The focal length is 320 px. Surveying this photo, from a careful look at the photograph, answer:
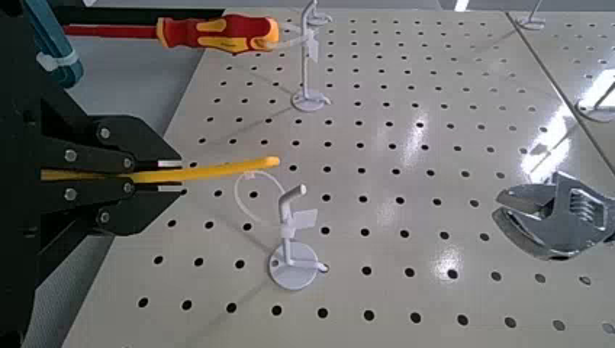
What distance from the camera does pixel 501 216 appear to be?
0.140 meters

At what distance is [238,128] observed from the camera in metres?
0.299

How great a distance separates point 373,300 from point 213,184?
5.96 inches

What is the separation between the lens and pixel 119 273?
213 millimetres

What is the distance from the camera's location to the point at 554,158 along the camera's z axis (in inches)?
10.64

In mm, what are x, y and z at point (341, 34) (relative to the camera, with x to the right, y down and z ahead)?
(42, -184, 403)

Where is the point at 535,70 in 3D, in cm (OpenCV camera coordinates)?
(25.6, -12.0, 35.0)

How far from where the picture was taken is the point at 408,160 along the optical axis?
0.890ft

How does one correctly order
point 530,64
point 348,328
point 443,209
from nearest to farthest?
point 348,328
point 443,209
point 530,64

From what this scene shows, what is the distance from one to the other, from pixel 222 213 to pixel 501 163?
0.236 meters

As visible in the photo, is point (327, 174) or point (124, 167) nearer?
point (124, 167)

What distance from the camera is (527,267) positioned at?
0.212 m

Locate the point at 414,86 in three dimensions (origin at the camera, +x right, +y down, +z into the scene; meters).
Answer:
(0.112, -0.096, 0.334)

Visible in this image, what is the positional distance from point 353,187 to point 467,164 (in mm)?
103

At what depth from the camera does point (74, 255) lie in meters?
0.251

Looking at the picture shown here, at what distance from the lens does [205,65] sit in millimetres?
365

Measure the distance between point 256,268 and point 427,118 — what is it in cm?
21.2

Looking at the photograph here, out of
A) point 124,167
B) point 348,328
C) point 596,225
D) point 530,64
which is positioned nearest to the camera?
point 124,167

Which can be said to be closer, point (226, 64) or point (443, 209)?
point (443, 209)

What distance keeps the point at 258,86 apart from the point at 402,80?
156 millimetres

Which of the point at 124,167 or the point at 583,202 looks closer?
the point at 124,167

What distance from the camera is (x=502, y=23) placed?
1.364 ft

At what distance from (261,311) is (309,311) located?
0.030m
